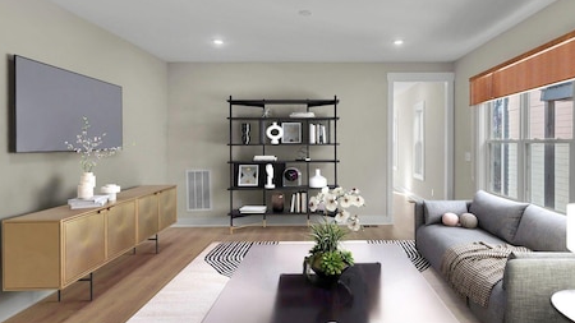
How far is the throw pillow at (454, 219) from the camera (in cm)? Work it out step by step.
Edge pixels: (441, 219), (470, 220)
Real span ≈ 29.7 cm
Apparent span = √((470 − 441)² + (220 − 219)²) = 29 px
Focal length ≈ 360 px
Distance = focal length × real span / apparent span = 360 × 29.7 / 29 = 368.7 cm
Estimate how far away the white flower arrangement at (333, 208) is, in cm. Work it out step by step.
Edge pixels: (308, 203), (365, 203)
Real span ≈ 37.0 cm
Apparent span = 365 − 308 = 57 px
Distance = focal length × real span / apparent span = 360 × 37.0 / 57 = 233.7 cm
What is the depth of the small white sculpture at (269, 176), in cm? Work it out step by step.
Edge pixels: (269, 163), (269, 189)
Real span ≈ 37.3 cm
Apparent span = 189 − 163 = 26 px
Distance = focal length × real span / apparent span = 360 × 37.3 / 26 = 516.5 cm
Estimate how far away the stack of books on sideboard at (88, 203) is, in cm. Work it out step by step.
Edge pixels: (67, 204), (108, 200)
Real span ≈ 33.3 cm
Apparent span = √((108 − 67)² + (204 − 200)²) = 41 px
Distance = focal length × real span / apparent span = 360 × 33.3 / 41 = 292.4 cm
